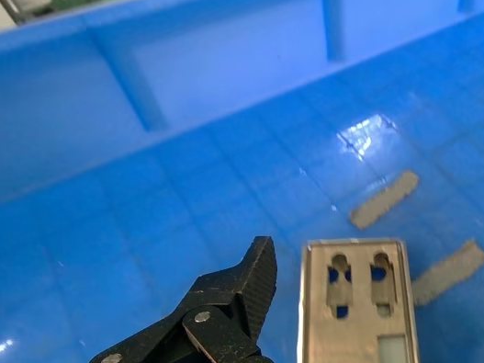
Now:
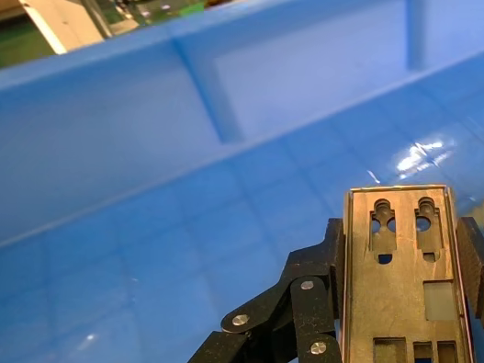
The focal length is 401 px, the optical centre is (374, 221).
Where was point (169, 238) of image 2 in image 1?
[94, 224]
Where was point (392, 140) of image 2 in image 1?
[314, 128]
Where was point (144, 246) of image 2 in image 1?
[68, 233]
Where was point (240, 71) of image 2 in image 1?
[160, 61]
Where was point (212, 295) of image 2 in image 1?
[139, 275]
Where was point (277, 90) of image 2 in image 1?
[200, 80]
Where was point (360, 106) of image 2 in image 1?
[283, 96]
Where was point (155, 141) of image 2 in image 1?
[75, 129]
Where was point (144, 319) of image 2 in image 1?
[70, 301]
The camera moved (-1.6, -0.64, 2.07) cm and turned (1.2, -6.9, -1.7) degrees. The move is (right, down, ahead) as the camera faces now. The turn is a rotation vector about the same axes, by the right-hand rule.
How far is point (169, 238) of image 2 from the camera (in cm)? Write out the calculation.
Match in image 1: (94, 224)
Lens distortion: small
Without the rotation = (94, 224) rotated by (-1.2, 6.9, 1.7) degrees = (160, 225)
Shift in y = 225 - 238 = -13 px
Pixels from centre = 225 - 221 = 4 px
Depth = (focal length × move down - pixels from centre × move ahead) / shift = (401 × (-0.64) - 4 × 2.07) / (-13) = (-256.64 - 8.28) / (-13) = -264.92 / (-13) = 20.4 cm
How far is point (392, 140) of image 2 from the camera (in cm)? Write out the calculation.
Match in image 1: (314, 128)
Lens distortion: small
Without the rotation = (314, 128) rotated by (-1.2, 6.9, 1.7) degrees = (365, 137)
Shift in x = 365 - 392 = -27 px
Pixels from centre = 365 - 374 = -9 px
Depth = (focal length × move right - pixels from centre × move ahead) / shift = (401 × (-1.6) - (-9) × 2.07) / (-27) = (-641.6 - (-18.63)) / (-27) = -622.97 / (-27) = 23.1 cm
